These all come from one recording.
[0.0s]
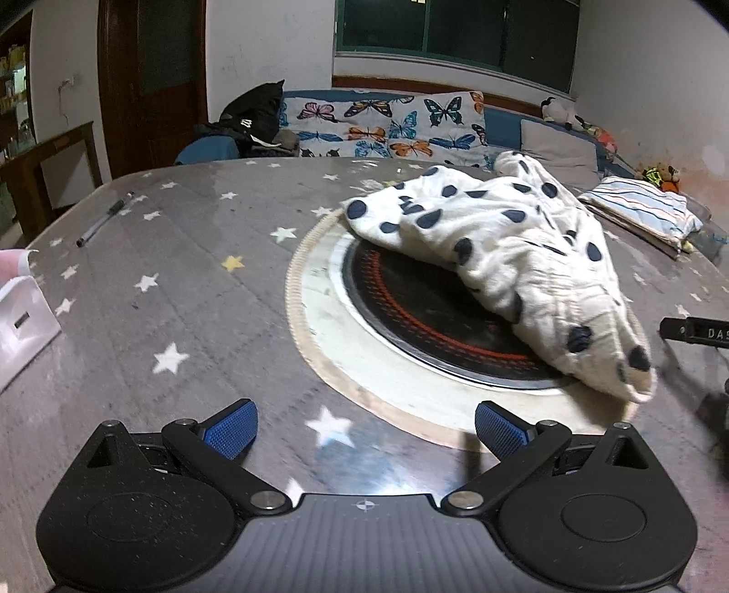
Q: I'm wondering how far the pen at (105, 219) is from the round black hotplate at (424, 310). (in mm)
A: 405
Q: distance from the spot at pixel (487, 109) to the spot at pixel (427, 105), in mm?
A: 407
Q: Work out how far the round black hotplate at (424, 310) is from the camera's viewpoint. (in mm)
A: 228
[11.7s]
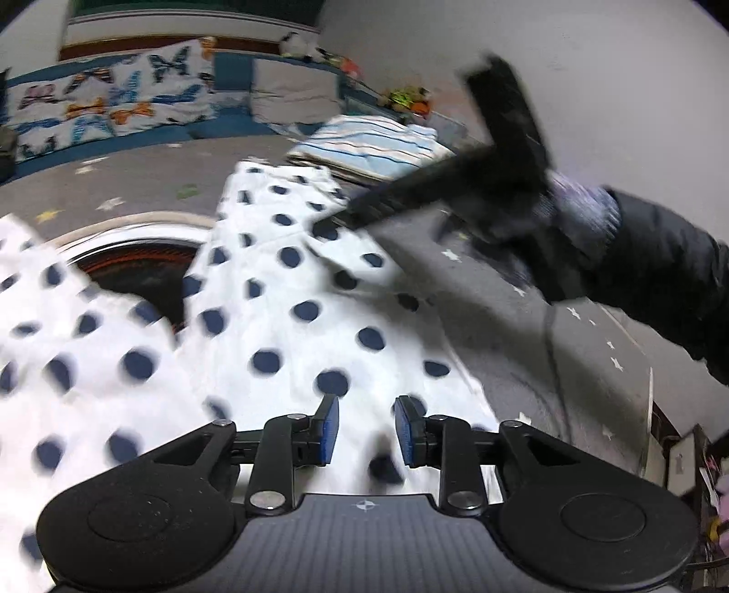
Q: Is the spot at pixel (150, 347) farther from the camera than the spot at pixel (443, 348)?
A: no
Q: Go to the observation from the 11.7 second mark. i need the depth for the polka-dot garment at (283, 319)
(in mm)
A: 214
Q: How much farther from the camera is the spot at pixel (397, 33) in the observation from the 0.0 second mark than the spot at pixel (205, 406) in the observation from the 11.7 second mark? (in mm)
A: 1731
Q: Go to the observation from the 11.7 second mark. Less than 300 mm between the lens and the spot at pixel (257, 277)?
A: yes
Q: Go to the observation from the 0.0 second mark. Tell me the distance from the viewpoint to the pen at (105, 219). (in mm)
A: 326
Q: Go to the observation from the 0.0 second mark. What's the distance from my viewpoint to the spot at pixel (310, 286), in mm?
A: 241
